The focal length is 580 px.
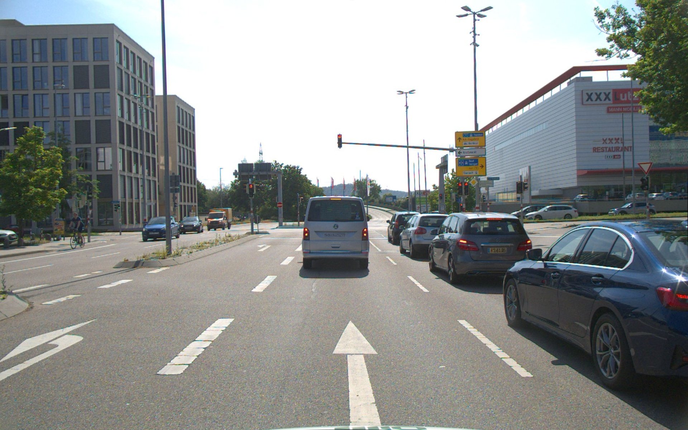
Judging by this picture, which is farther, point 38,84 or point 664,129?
point 38,84

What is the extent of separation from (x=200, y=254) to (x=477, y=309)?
13.1 meters

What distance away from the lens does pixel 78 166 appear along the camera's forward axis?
78.3 m

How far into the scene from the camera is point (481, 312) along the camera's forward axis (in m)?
9.08

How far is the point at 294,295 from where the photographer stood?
10.9 meters

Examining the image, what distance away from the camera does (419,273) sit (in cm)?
1488

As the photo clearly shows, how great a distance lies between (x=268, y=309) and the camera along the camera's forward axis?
30.0 ft

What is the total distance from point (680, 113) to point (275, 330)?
26.2 metres

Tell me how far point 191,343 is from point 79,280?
323 inches

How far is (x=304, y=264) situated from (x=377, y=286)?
5539 millimetres

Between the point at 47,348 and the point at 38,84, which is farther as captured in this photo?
the point at 38,84

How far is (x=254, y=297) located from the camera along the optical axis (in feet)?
35.2

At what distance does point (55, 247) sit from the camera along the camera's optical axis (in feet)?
109

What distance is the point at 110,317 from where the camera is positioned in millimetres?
8518

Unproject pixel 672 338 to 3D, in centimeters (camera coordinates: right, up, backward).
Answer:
(253, -95, -453)

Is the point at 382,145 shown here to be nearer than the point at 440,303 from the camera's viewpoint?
No

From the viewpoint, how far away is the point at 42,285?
12693 mm

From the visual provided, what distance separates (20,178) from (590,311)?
36.0 m

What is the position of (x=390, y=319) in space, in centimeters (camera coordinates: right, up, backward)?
(60, -151, -848)

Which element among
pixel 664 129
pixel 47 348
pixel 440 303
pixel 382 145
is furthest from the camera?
pixel 382 145

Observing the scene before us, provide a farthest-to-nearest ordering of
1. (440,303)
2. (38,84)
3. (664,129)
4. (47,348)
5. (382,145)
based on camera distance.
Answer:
1. (38,84)
2. (382,145)
3. (664,129)
4. (440,303)
5. (47,348)

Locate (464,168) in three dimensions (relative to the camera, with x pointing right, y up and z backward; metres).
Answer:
(7.55, 2.67, -37.97)

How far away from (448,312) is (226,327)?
344cm
